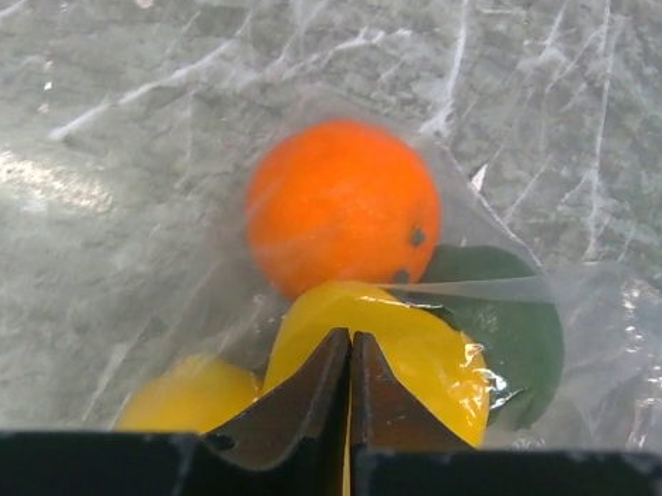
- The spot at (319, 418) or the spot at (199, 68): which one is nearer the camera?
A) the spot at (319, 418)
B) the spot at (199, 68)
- A
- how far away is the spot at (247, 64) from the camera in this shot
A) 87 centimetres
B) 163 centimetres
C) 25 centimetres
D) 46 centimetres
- C
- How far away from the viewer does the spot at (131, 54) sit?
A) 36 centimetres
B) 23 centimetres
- B
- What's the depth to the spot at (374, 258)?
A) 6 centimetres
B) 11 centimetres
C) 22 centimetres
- C
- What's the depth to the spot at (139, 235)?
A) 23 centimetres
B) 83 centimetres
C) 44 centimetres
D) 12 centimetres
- A
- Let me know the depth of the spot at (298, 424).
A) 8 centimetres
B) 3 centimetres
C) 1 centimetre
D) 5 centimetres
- A
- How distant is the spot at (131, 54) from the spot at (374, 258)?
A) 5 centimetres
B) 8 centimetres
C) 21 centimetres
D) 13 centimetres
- D
